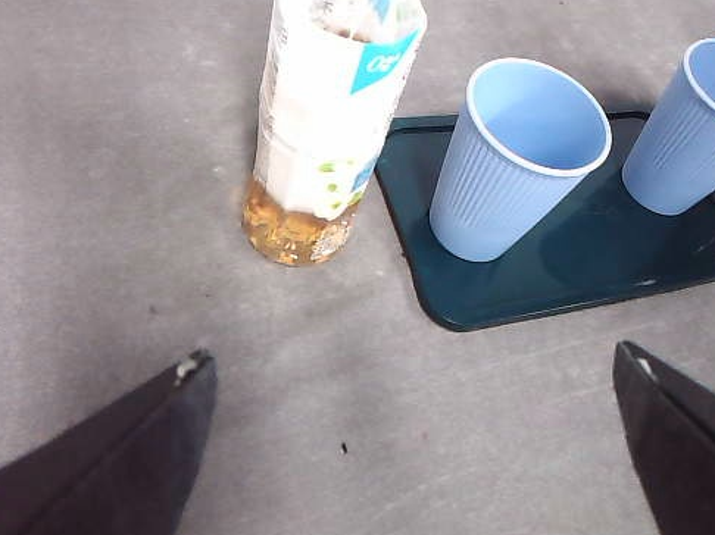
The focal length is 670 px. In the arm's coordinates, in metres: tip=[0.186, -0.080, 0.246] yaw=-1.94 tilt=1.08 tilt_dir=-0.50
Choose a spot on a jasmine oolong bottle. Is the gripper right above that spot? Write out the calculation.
Jasmine oolong bottle: pixel (331, 87)
Spot straight below the gripper: below the picture
Offset right in the picture: about -0.021 m
Offset up in the picture: about 0.153 m
Picture right, in the arm's axes = (cos(yaw), sin(yaw)) = (cos(-1.94), sin(-1.94)) = (-0.361, -0.933)
Picture up, in the arm's axes = (-sin(yaw), cos(yaw)) = (0.933, -0.361)
Move = offset right * picture right + offset up * picture up = -0.021 * (-0.361, -0.933) + 0.153 * (0.933, -0.361) = (0.150, -0.036) m
New position = tip + move = (0.186, -0.080) + (0.150, -0.036) = (0.336, -0.116) m
Length of the move = sqrt(0.150^2 + (-0.036)^2) = 0.154 m
Lined up (within 0.02 m)? 0.154 >= 0.02, so no
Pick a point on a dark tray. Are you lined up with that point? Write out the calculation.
Dark tray: pixel (581, 256)
Spot straight below the gripper: below the picture
Offset right in the picture: about 0.163 m
Offset up in the picture: about 0.206 m
Picture right, in the arm's axes = (cos(yaw), sin(yaw)) = (cos(-1.94), sin(-1.94)) = (-0.361, -0.933)
Picture up, in the arm's axes = (-sin(yaw), cos(yaw)) = (0.933, -0.361)
Move = offset right * picture right + offset up * picture up = 0.163 * (-0.361, -0.933) + 0.206 * (0.933, -0.361) = (0.133, -0.226) m
New position = tip + move = (0.186, -0.080) + (0.133, -0.226) = (0.319, -0.306) m
Length of the move = sqrt(0.133^2 + (-0.226)^2) = 0.262 m
Lined up (within 0.02 m)? 0.262 >= 0.02, so no
